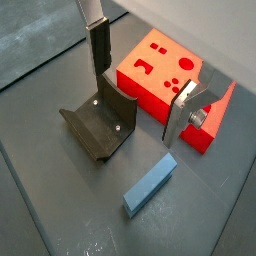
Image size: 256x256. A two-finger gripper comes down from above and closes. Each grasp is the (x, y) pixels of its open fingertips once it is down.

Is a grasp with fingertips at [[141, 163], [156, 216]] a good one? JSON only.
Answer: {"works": true}

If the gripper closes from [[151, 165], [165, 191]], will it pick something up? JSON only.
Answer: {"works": true}

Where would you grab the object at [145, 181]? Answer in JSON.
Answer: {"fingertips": [[142, 174], [158, 200]]}

